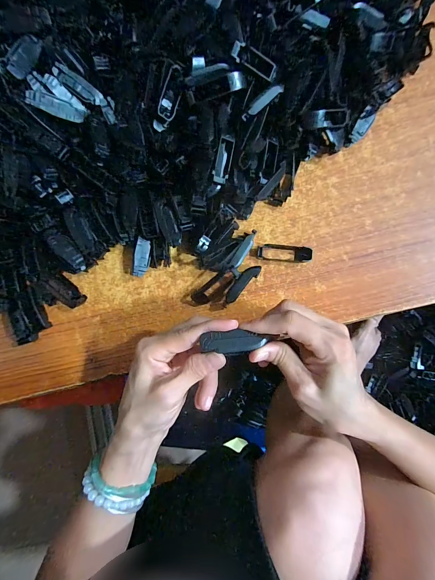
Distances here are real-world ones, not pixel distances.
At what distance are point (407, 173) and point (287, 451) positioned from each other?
0.311 m

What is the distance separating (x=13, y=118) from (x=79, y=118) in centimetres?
5.9

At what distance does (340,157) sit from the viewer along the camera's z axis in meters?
0.306

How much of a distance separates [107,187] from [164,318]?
5.66 inches

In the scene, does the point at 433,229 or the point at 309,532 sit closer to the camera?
the point at 309,532

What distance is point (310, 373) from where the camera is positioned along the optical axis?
20.9cm

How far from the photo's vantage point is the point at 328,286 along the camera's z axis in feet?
0.961

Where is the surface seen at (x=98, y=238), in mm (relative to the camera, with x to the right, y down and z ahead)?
(-122, -54, 296)

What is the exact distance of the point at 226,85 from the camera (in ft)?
0.858

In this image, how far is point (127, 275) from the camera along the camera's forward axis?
319 mm

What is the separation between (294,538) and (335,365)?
0.123 m

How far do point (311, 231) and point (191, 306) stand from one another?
0.509ft

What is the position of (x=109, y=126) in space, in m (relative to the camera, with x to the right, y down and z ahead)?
(-0.103, -0.158, 0.274)

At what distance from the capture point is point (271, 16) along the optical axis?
0.249 metres

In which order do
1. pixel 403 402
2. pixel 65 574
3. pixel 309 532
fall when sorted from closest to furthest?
1. pixel 309 532
2. pixel 65 574
3. pixel 403 402

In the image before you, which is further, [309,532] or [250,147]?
[250,147]

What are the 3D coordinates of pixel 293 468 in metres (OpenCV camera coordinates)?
(0.063, 0.144, 0.227)

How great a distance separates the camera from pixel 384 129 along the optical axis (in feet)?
0.997

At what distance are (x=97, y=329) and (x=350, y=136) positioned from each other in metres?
0.346

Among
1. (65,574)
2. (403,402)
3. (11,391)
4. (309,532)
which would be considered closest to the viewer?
(309,532)

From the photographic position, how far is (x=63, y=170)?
0.281 metres

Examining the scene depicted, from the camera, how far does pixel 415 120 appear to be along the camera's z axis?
0.300m

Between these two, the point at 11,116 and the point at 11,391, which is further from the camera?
the point at 11,391
